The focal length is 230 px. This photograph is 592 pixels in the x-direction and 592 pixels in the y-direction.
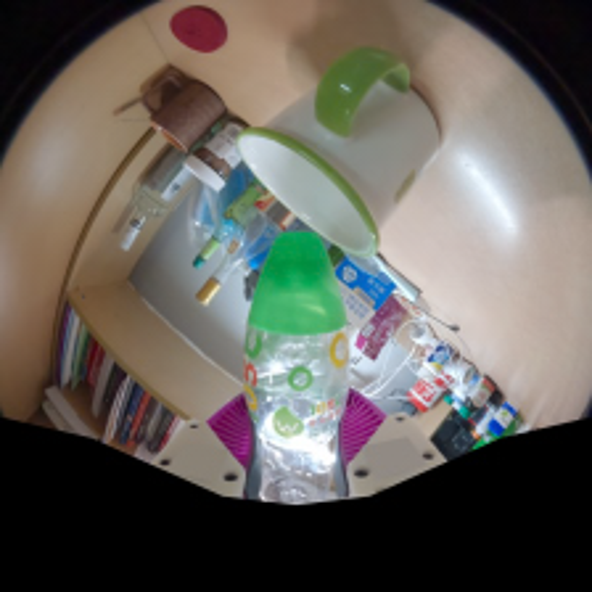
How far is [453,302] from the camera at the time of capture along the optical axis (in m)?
0.293

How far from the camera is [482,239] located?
0.143 meters

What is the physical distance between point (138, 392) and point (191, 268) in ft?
1.407

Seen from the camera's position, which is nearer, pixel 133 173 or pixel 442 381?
pixel 133 173

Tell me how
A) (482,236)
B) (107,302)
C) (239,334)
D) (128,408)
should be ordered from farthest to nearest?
(239,334), (107,302), (128,408), (482,236)

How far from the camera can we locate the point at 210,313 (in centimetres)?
69.6

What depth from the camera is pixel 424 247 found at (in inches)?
9.59

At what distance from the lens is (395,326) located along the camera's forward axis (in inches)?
21.21

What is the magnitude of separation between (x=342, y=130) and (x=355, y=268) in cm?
40.8

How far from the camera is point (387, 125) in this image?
3.05 inches

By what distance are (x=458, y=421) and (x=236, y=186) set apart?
0.871 meters

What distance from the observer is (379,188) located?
0.085 metres

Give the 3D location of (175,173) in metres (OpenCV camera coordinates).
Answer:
(-0.220, -0.222, 0.336)

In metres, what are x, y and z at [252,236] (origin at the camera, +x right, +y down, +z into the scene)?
(-0.078, -0.104, 0.399)

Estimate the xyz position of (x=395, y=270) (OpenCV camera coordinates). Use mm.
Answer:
(178, -43, 390)

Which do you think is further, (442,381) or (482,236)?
(442,381)

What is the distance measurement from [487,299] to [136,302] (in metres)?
0.731

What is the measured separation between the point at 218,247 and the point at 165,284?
0.357 meters

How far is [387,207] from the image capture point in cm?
9.5

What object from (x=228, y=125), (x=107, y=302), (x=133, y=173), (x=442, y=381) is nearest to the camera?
(x=228, y=125)

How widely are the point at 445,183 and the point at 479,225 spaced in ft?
0.147

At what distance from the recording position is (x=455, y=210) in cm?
14.7

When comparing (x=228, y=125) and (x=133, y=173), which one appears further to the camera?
(x=133, y=173)
